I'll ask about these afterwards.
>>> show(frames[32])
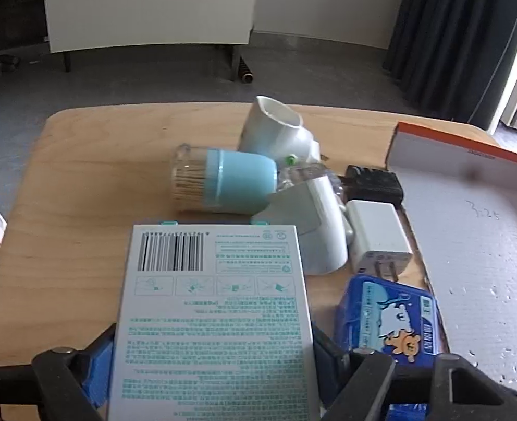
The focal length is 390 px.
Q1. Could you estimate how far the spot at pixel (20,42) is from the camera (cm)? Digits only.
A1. 111

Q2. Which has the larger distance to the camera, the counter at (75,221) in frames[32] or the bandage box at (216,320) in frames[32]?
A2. counter

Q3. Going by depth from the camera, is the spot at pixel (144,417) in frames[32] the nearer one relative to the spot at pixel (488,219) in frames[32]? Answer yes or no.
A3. yes

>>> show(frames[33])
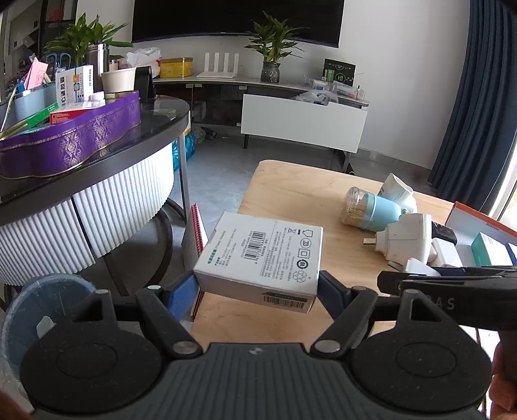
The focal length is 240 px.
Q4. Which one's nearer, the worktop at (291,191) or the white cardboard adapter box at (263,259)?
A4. white cardboard adapter box

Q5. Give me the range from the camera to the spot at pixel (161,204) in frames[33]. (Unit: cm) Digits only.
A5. 52

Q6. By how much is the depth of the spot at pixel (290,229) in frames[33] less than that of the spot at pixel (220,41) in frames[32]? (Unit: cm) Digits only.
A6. 91

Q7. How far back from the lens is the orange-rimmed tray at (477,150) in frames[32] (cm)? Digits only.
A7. 35

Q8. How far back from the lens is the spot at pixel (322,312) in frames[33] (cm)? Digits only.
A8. 19

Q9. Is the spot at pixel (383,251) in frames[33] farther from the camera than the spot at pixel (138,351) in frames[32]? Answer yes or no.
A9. yes

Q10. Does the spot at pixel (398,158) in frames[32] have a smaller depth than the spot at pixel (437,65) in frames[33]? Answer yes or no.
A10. yes

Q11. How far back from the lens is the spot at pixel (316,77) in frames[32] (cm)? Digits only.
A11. 143

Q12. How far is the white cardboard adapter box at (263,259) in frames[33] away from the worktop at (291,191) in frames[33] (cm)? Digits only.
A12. 22

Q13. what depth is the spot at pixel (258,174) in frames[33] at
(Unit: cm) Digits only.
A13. 37

